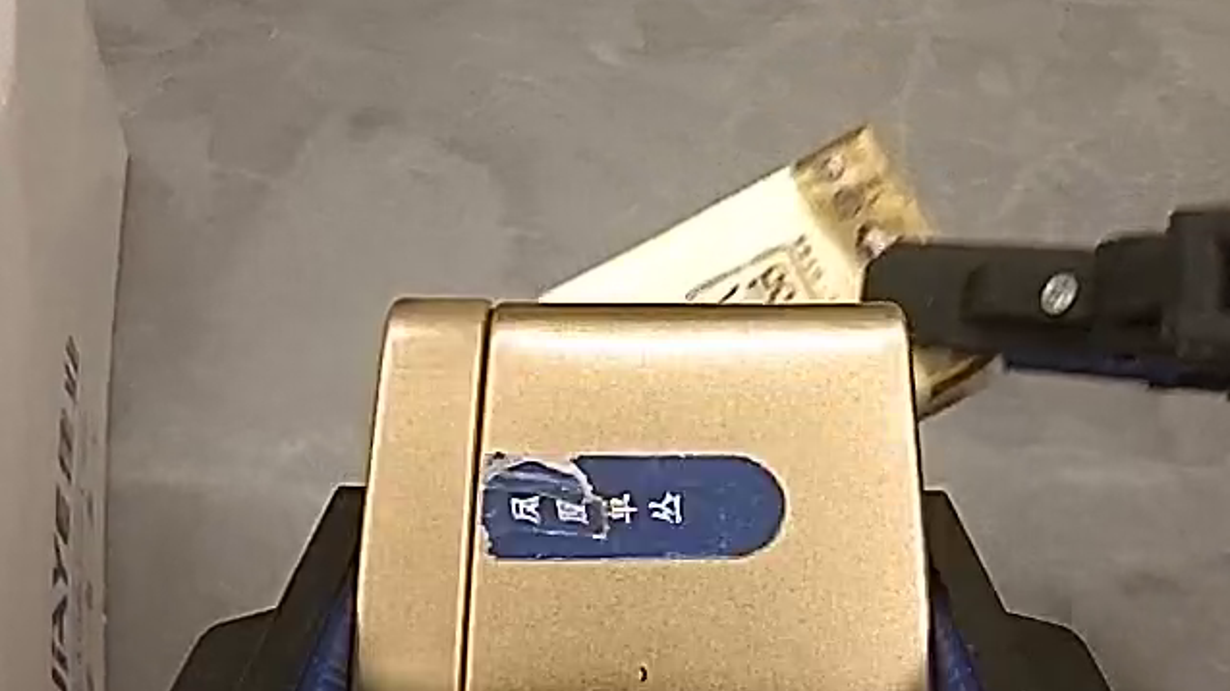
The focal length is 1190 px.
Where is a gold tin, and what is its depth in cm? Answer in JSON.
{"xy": [649, 543], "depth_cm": 10.2}
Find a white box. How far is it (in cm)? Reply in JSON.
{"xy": [22, 136], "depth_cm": 21.6}
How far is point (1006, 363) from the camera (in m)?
0.195
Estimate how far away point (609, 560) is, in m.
0.101
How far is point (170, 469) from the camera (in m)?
0.274
